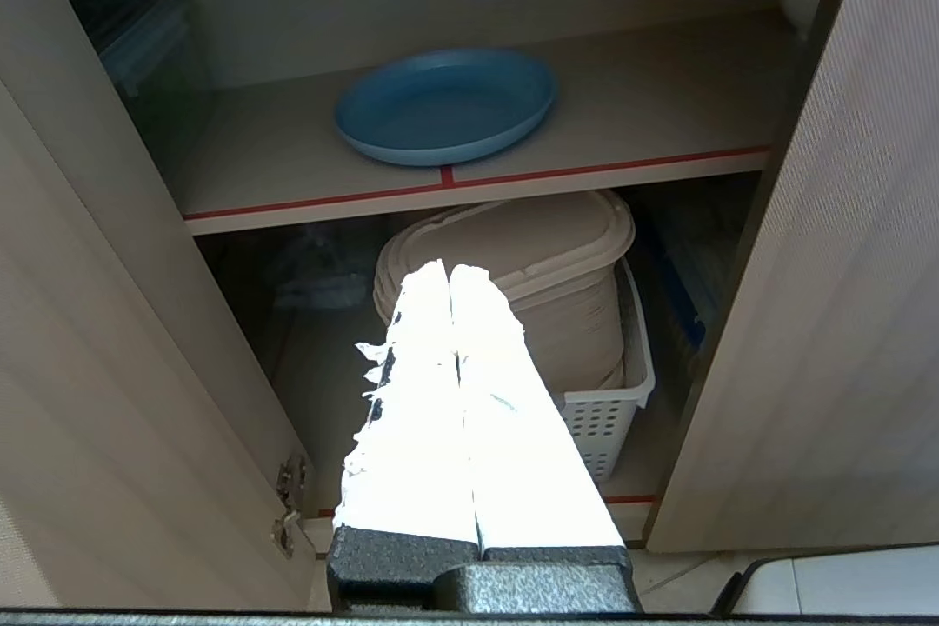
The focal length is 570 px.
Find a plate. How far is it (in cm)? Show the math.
Pixel: (448, 104)
Opposite edges: (334, 122), (558, 94)
Span in pixels = √((558 - 334)² + (122 - 94)²) = 226 px
Actual span ≈ 19.5 cm
Distance = focal length · actual span / span in pixels = 570 · 19.5 / 226 = 49.2 cm
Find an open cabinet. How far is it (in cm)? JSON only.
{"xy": [18, 286], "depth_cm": 29.1}
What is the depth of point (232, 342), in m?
0.534
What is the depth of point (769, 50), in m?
0.505
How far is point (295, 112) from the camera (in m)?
0.575
